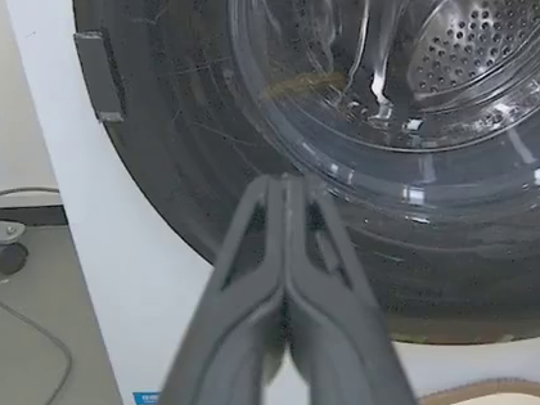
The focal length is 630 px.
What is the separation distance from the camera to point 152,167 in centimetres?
45.3

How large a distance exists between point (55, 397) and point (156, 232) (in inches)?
16.75

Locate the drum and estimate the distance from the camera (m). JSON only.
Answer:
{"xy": [484, 30], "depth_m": 0.453}

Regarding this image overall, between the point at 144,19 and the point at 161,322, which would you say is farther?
the point at 161,322

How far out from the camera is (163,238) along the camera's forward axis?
0.520 meters

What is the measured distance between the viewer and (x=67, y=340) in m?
0.923

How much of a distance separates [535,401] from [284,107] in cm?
33.7

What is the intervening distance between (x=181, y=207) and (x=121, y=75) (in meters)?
0.106

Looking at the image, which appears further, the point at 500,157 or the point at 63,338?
the point at 63,338

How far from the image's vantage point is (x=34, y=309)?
3.273ft

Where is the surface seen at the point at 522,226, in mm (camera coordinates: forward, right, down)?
(457, 185, 18)

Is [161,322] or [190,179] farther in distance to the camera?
[161,322]

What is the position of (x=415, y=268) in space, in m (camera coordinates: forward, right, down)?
(0.474, 0.109, 0.049)

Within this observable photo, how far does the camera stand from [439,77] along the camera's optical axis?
1.557 feet

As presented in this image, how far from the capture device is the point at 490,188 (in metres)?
0.485

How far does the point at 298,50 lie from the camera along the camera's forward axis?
464 millimetres

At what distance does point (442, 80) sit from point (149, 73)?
0.221 m

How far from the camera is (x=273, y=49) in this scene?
45.7 cm
